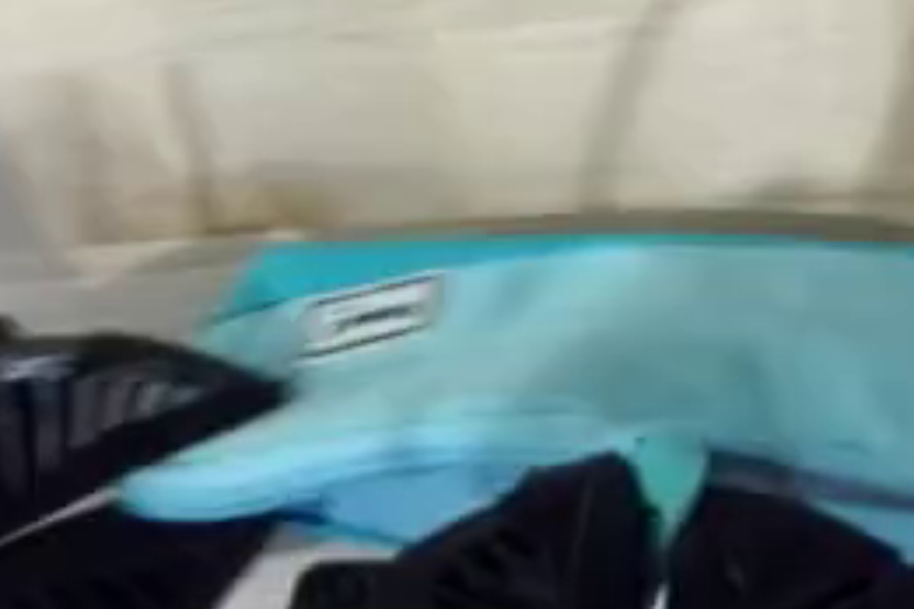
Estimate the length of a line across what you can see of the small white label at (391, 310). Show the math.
Physical size ≈ 3.3 cm
Edges: (307, 329), (440, 300)
Apparent size = √((440 - 307)² + (329 - 300)²) = 136 px
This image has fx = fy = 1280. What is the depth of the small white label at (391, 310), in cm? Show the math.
Distance = focal length × physical size / apparent size = 1280 × 3.3 / 136 = 31.1 cm
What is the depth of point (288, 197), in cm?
33.9
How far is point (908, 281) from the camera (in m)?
0.28
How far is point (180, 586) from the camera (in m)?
0.27
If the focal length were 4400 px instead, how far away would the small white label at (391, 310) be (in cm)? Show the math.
Distance = focal length × physical size / apparent size = 4400 × 3.3 / 136 = 106.8 cm
